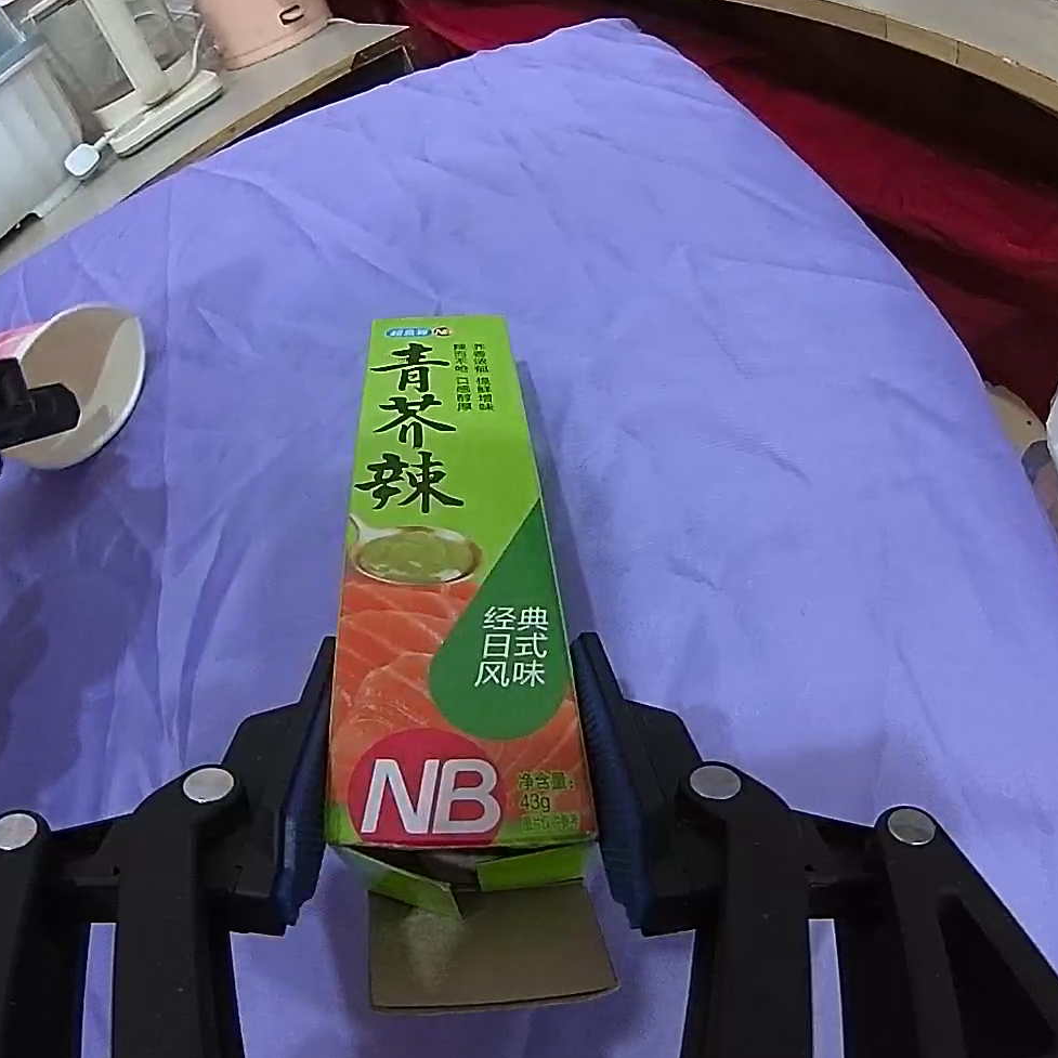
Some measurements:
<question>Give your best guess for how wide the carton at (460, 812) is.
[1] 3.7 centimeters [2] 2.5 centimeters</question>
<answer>1</answer>
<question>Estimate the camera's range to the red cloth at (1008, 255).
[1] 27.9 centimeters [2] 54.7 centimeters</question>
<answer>1</answer>
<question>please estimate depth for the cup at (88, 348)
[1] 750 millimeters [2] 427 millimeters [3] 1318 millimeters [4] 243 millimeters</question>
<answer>4</answer>
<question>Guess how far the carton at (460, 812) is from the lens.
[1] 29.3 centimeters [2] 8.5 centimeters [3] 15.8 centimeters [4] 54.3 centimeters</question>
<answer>2</answer>
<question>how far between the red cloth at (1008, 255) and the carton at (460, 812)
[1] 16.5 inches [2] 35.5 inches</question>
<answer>1</answer>
